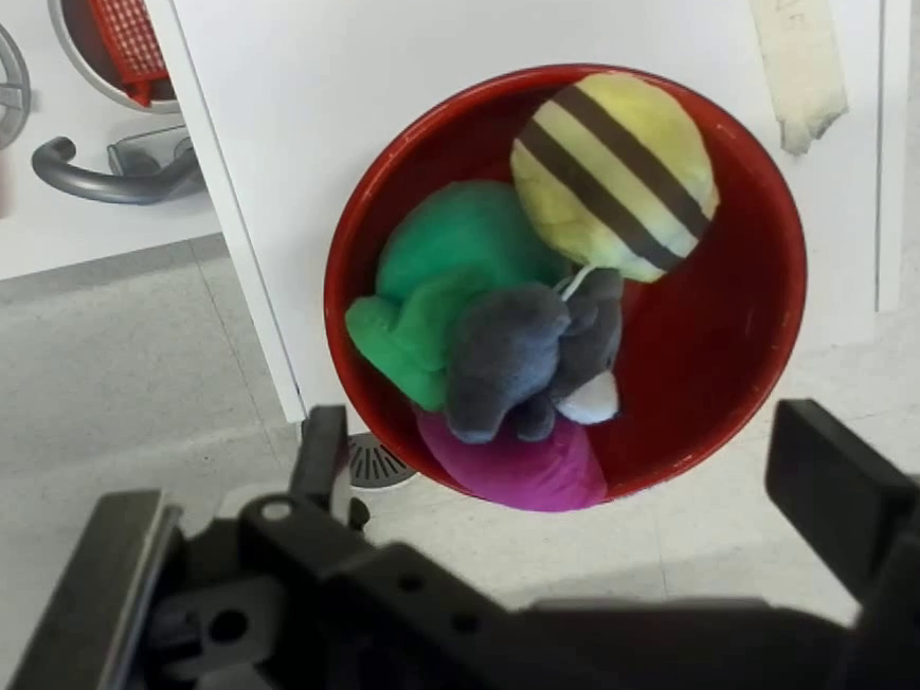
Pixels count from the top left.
### Would you mind estimating how wide the yellow-and-dark striped toy seen at (614, 176) is? No need to be exact.
5 cm

### How far away from the viewer does the green toy seen at (466, 238) sit? No need to be exact.
25 cm

### Not the pixel distance, the real one: how far is the magenta toy seen at (524, 467) from the bear seen at (511, 351)? No need to be exact.
5 cm

### Which of these is closer to the viewer: the yellow-and-dark striped toy seen at (614, 176) or the bowl seen at (725, 319)?
the yellow-and-dark striped toy

### Please estimate how far the green toy seen at (466, 238) lies from the bowl seen at (725, 319). No need to be exact.
11 cm

